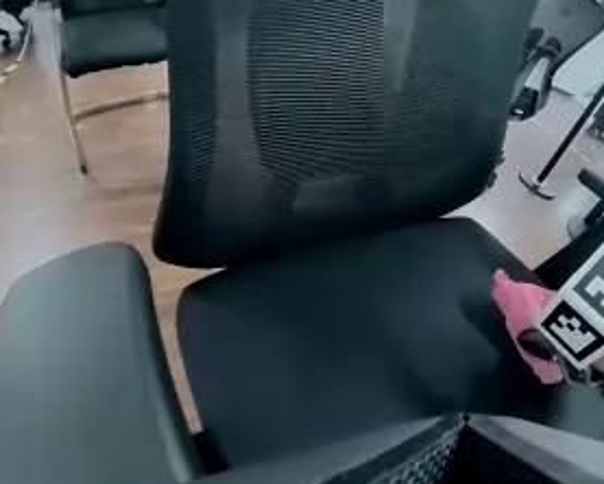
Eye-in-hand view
What's the spatial distance between the point at column 227, row 253 and the seat at column 332, row 345?
Answer: 0.153 meters
What's the spatial distance between the cloth at column 524, row 310 and the point at column 258, row 363?
Answer: 0.302 meters
What's the spatial distance between the point at column 347, row 339 and the point at column 397, row 223?
Answer: 0.204 meters
What's the spatial distance between the point at column 502, row 253 and the point at column 467, row 286?
Answer: 0.102 meters
